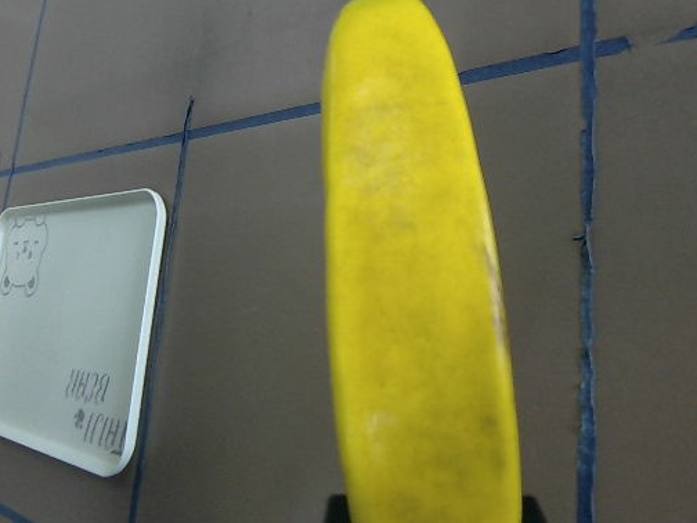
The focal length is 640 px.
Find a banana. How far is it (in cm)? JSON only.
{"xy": [419, 353], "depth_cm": 11.5}
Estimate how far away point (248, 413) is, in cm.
49.4
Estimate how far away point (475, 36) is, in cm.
43.4
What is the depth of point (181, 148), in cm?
62.8
